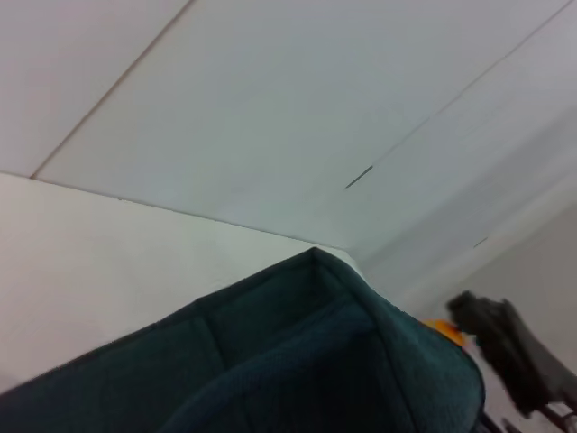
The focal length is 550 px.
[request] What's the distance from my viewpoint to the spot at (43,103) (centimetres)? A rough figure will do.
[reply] ~36 centimetres
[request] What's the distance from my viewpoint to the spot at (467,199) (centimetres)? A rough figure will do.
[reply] ~100 centimetres
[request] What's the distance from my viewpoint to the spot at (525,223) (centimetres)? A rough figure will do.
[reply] ~142 centimetres
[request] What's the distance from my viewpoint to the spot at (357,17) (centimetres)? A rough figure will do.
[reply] ~44 centimetres
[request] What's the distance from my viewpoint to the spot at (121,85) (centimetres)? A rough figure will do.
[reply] ~38 centimetres
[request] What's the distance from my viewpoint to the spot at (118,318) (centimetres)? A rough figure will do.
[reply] ~40 centimetres
